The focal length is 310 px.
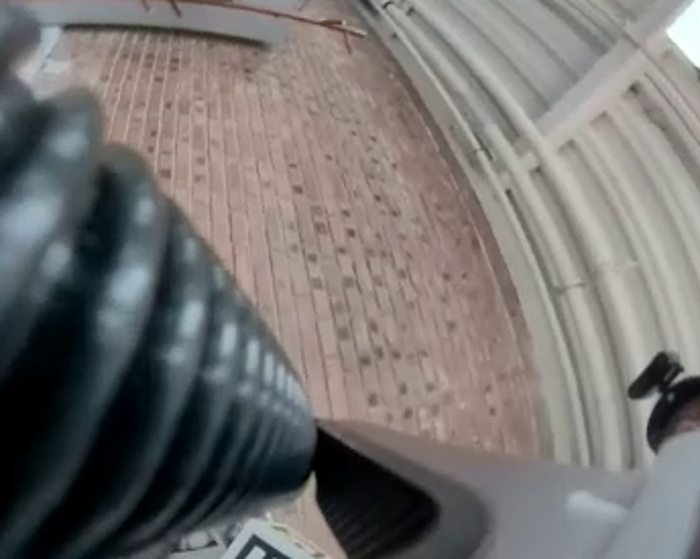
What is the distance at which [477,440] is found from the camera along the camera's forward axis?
3.571 ft

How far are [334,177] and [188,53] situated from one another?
94.8 centimetres

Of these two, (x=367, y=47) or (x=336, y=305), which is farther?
(x=367, y=47)

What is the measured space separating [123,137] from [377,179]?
3.367 ft

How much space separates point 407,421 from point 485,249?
0.951 metres

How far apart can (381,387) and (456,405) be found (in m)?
0.336

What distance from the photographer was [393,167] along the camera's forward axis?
4.670ft

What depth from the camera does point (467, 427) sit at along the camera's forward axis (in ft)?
3.538

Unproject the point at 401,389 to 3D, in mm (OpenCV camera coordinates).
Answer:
(174, 344, 986)

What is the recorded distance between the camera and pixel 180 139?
0.905 metres

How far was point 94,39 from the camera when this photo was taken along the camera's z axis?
86.5 centimetres

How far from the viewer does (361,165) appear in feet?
4.298

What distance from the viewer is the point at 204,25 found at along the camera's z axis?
1111 millimetres

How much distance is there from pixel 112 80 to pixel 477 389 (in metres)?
1.893

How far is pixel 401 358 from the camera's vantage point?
102.7cm

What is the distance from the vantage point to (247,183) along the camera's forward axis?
97.4 cm

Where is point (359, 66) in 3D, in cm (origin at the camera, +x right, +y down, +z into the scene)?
(13.6, -134.2, 176.2)

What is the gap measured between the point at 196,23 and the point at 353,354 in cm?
164.2

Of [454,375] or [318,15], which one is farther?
[318,15]

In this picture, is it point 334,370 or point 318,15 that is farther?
point 318,15

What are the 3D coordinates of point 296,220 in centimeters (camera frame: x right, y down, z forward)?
(-17.5, -20.0, 101.7)
